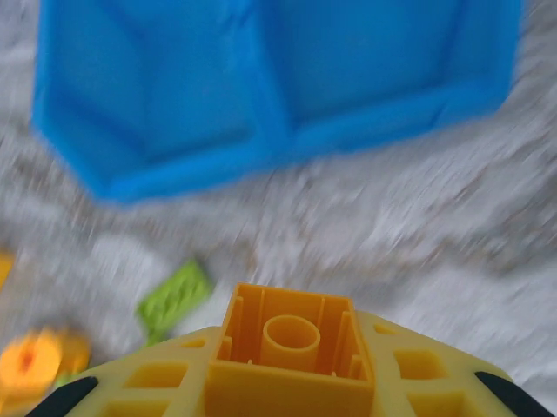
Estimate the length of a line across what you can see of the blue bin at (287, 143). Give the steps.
Real size ~ 31.9 cm
Edge pixels: (32, 101), (503, 101)
Size in the image = 503 - 32 = 471 px
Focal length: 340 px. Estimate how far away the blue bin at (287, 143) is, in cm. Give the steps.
Depth = focal length * real size / size in the image = 340 * 31.9 / 471 = 23.0 cm
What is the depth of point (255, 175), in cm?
30.0
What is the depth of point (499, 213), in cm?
24.3
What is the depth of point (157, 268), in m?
0.301
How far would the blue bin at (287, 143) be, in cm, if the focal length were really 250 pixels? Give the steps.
Depth = focal length * real size / size in the image = 250 * 31.9 / 471 = 16.9 cm
